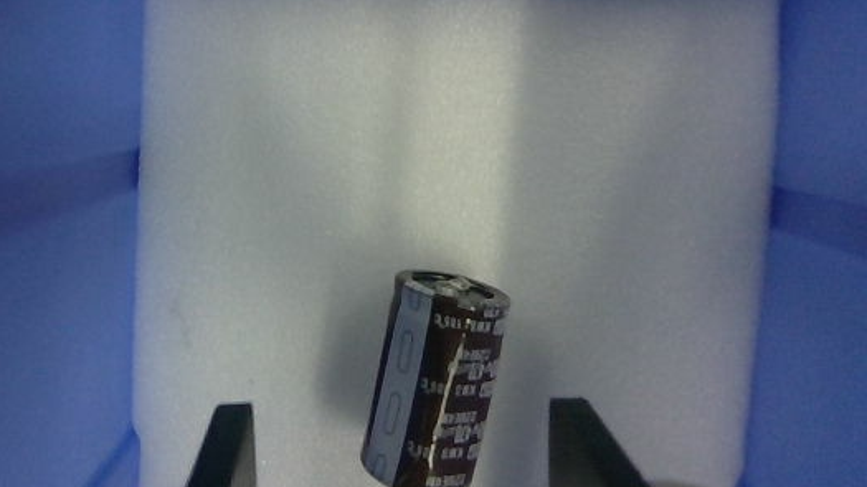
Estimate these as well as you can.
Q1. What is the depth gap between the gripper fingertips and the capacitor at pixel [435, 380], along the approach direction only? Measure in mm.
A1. Along where the gripper points, the separation between its tips and the capacitor at pixel [435, 380] is 32 millimetres.

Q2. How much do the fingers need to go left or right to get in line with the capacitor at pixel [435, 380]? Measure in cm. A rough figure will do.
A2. The side-to-side move that centers the gripper on the capacitor at pixel [435, 380] is 1 centimetre to the right.

